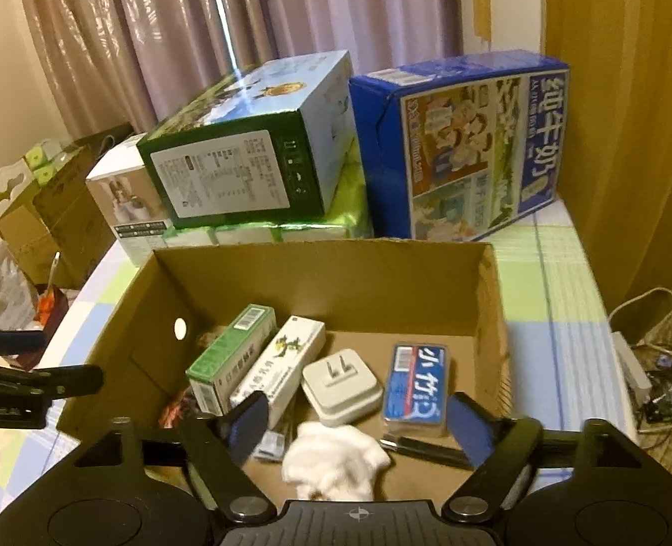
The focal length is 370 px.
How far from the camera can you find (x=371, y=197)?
1.455 feet

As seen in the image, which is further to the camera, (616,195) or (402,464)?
(616,195)

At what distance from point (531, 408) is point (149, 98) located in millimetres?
1662

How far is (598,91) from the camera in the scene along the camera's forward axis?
409mm

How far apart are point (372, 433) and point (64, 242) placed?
46.78 inches

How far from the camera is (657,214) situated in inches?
20.26

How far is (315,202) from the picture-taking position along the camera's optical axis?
0.383 metres

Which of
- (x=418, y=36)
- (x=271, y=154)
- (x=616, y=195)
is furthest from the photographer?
(x=418, y=36)

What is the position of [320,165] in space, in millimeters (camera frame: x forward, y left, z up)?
(370, 16, 109)

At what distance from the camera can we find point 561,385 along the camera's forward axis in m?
0.310

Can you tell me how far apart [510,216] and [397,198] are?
0.625ft

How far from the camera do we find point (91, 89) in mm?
1349

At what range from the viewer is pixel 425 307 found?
1.149 ft

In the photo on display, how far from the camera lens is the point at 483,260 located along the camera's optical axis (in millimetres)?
286

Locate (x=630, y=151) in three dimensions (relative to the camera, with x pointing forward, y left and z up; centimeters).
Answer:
(45.3, -47.8, 21.6)

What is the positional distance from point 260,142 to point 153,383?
0.267m

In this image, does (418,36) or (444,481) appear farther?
(418,36)
